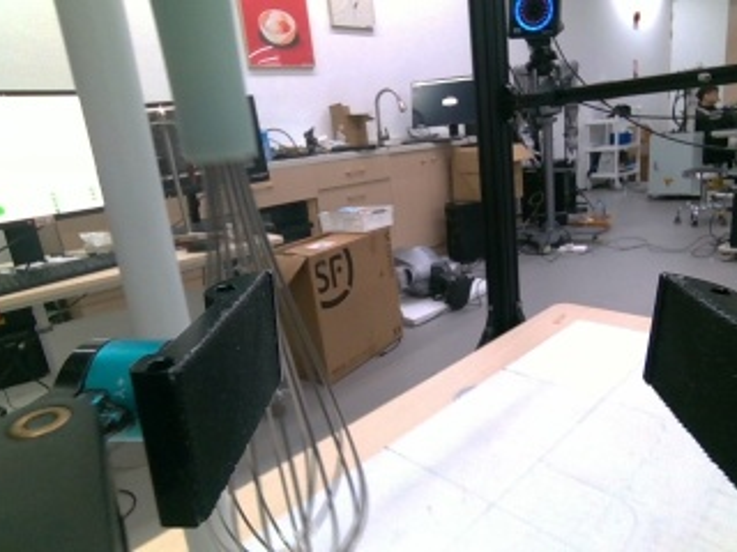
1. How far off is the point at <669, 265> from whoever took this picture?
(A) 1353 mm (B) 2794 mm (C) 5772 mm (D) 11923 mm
(B)
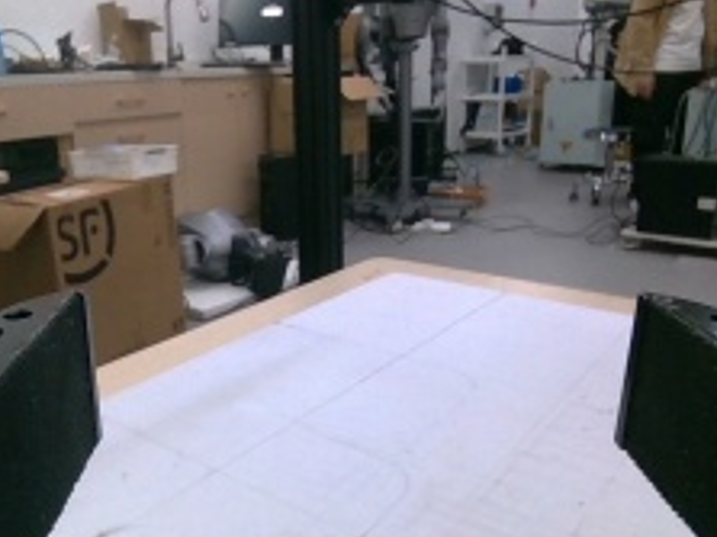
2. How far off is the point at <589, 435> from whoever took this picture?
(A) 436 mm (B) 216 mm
(A)
